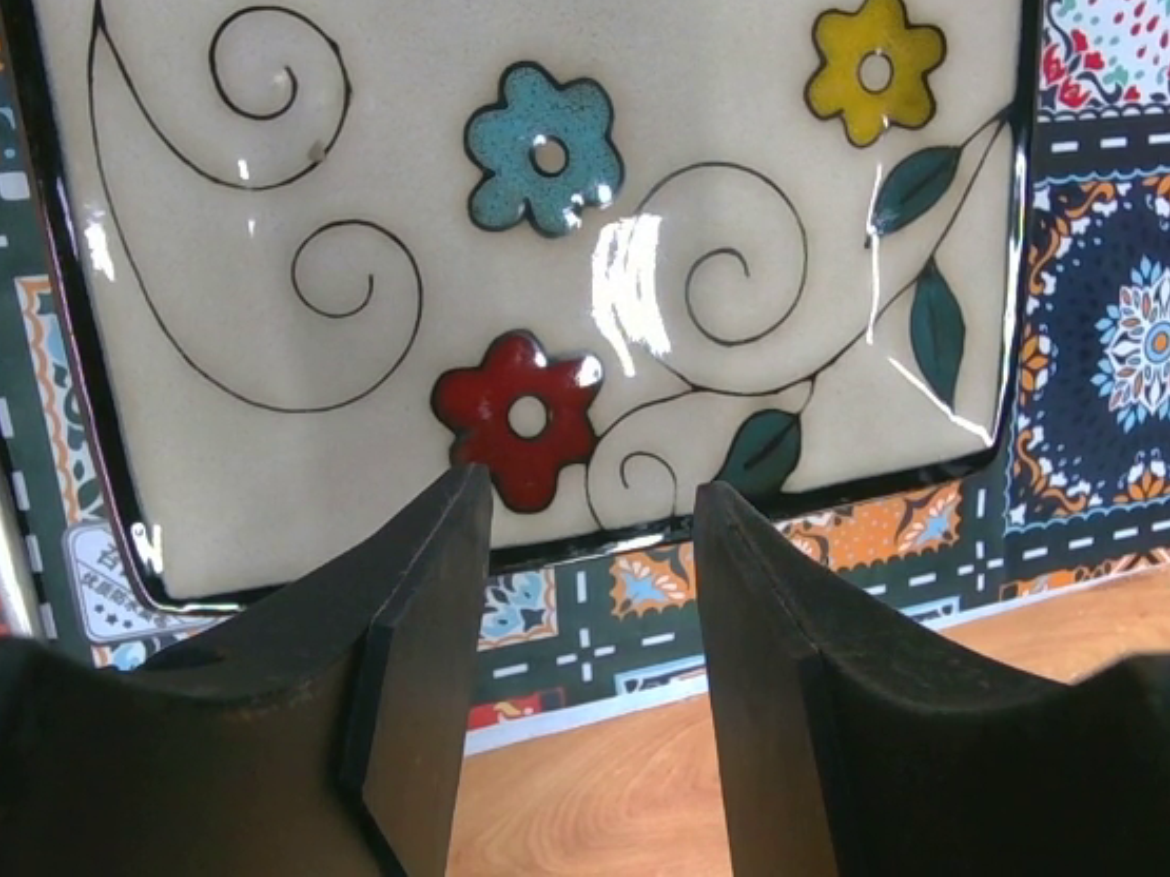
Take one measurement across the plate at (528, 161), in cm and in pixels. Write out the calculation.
Actual size ≈ 21.4 cm
Opposite edges: (51, 236), (1017, 236)
Size in the image = 1017 - 51 = 966 px
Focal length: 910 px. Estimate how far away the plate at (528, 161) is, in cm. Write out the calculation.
Depth = focal length × actual size / size in the image = 910 × 21.4 / 966 = 20.2 cm
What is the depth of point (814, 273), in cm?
21.7
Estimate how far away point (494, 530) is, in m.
0.20
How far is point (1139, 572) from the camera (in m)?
0.29
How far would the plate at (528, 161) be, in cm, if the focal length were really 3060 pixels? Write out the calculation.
Depth = focal length × actual size / size in the image = 3060 × 21.4 / 966 = 67.8 cm
